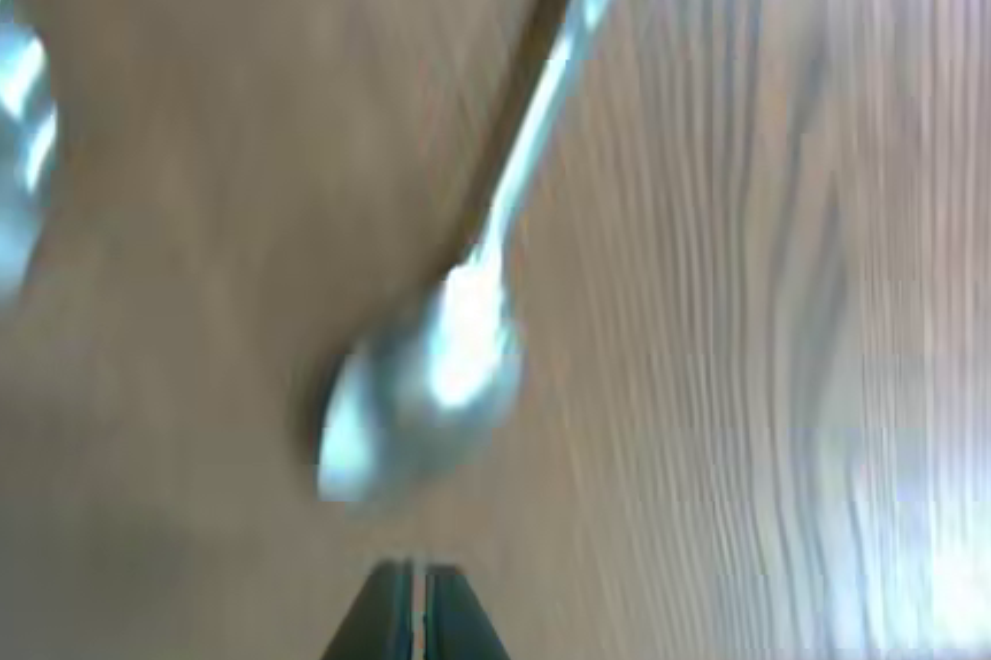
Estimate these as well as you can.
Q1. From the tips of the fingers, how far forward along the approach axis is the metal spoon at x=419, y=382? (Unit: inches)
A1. About 3 in.

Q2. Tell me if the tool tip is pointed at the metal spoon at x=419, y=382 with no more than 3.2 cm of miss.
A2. Yep.

